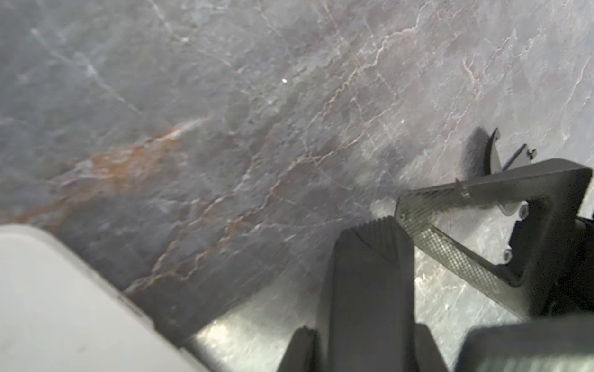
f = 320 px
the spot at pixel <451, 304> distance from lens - 17 cm
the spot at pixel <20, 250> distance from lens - 8 cm
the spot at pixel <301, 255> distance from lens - 13 cm
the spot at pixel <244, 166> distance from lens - 11 cm
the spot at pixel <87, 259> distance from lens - 10 cm
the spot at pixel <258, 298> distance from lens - 12 cm
